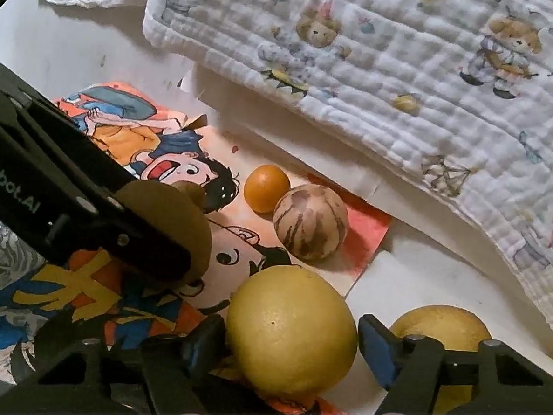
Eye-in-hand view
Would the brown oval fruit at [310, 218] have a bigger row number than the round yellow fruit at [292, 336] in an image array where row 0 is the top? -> No
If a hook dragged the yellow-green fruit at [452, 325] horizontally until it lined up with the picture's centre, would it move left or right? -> Left
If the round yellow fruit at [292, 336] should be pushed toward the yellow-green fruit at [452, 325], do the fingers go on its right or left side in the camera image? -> Left
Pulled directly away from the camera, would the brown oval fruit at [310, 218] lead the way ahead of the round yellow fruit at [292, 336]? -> Yes
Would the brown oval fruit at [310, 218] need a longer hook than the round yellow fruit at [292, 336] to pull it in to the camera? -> Yes
